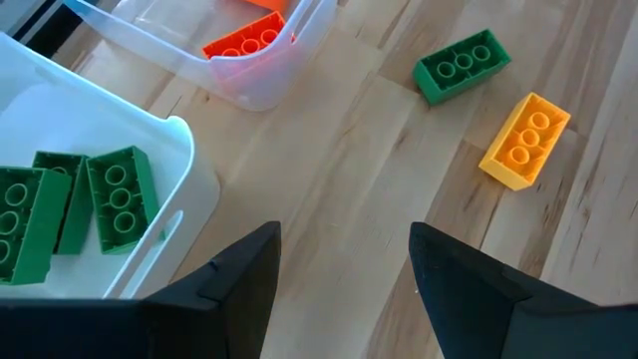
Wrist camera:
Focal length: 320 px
**Taking the top-left corner as the origin, which would have the minimum y pixel coordinate, the green block at (457, 68) or the orange block at (521, 148)?**
the green block

**After rotating the image 180 degrees, would the orange block at (521, 148) be shown higher than the green block at (457, 68)?**
yes

**To extend this photo's scene beyond the orange block at (521, 148), continuing away from the gripper, should I add canvas on the right or left edge?**
right

**If the camera turned away from the green block at (457, 68) by mistake, from which edge of the view would the green block at (457, 68) leave, right or left?**
right

